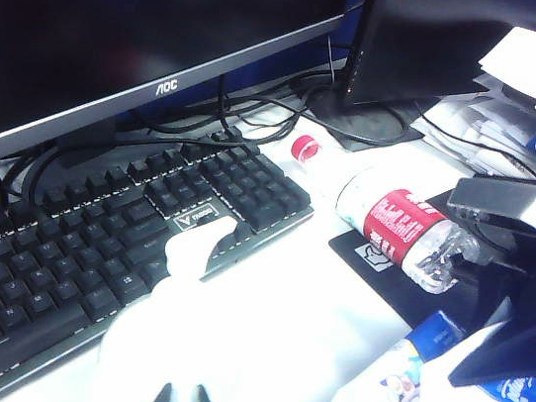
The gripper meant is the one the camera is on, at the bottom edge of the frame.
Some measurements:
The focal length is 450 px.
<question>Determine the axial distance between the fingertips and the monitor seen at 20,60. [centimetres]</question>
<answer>21.0 centimetres</answer>
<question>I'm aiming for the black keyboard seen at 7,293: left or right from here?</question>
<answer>left</answer>
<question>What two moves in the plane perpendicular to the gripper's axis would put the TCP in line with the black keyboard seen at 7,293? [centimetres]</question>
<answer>14.8 centimetres left; 12.6 centimetres down</answer>
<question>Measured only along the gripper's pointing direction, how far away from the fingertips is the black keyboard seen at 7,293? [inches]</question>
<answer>7.2 inches</answer>
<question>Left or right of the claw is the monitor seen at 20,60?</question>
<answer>left</answer>
